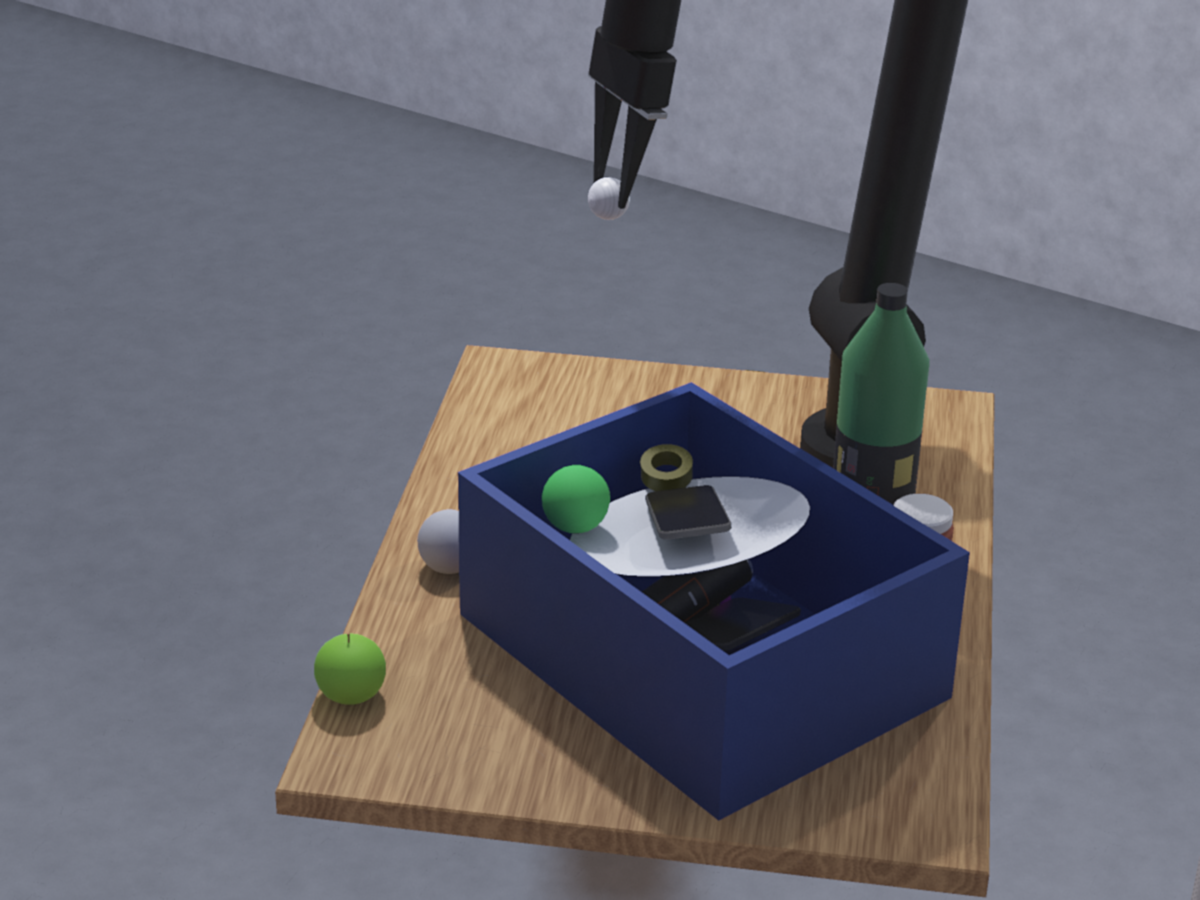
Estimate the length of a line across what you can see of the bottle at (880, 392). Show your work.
True size ≈ 8.6 cm
Endpoints: (840, 388), (925, 397)
Size in the image = √((925 − 840)² + (397 − 388)²) = 85 px
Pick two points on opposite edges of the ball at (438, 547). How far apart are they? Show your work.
True size ≈ 6.1 cm
Endpoints: (438, 512), (438, 571)
Size in the image = 571 − 512 = 59 px
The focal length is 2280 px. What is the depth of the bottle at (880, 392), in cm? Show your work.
Distance from the camera = focal length × true size ÷ size in the image = 2280 × 8.6 ÷ 85 = 230.7 cm
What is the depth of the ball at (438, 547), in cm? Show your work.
Distance from the camera = focal length × true size ÷ size in the image = 2280 × 6.1 ÷ 59 = 235.7 cm
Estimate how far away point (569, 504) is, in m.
2.202
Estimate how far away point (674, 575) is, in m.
2.194
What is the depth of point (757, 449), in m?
2.307
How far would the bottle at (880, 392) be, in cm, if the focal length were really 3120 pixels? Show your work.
Distance from the camera = focal length × true size ÷ size in the image = 3120 × 8.6 ÷ 85 = 315.7 cm
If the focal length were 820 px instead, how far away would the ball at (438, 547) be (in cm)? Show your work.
Distance from the camera = focal length × true size ÷ size in the image = 820 × 6.1 ÷ 59 = 84.8 cm
